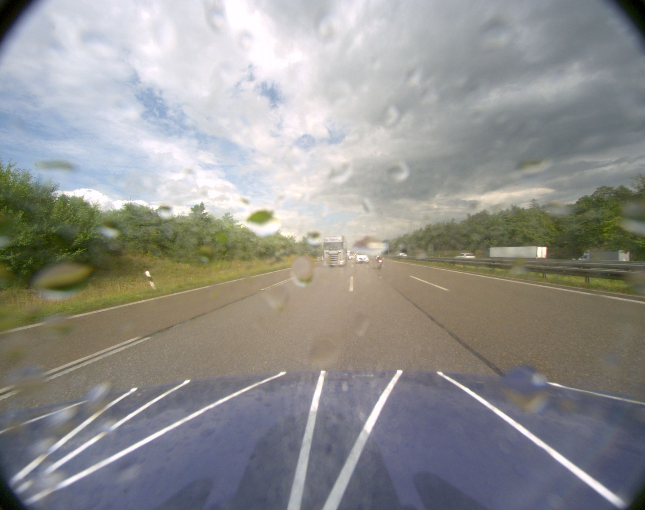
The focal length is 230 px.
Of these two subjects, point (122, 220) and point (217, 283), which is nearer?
point (217, 283)

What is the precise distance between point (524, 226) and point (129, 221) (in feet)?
285

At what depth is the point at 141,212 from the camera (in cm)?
1867

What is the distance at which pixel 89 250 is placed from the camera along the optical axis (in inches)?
511

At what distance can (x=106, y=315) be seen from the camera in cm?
690

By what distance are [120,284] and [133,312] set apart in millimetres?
9054

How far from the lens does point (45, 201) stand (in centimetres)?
1115

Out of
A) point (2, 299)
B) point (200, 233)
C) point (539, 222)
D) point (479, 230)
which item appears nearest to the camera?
point (2, 299)

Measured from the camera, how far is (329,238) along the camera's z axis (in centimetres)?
2802

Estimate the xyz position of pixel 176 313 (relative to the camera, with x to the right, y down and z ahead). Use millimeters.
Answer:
(-4376, 1669, 6718)

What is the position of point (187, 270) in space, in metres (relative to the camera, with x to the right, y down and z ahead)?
(-11.95, 1.10, 19.80)

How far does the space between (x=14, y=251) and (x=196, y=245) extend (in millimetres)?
12763

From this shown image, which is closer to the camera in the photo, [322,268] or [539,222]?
[322,268]

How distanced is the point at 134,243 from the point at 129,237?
51 centimetres

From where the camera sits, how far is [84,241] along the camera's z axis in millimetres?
11752

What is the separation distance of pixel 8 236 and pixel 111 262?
613 cm

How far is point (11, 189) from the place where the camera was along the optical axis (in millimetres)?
9332

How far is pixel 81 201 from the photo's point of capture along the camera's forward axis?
12.7 m

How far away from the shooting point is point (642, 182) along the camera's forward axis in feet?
183

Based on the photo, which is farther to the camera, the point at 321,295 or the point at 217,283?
the point at 217,283

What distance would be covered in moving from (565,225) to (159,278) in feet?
287

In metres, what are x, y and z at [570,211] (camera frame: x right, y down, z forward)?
(69.62, -12.87, 63.76)

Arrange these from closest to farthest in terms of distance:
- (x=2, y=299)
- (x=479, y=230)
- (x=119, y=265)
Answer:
1. (x=2, y=299)
2. (x=119, y=265)
3. (x=479, y=230)
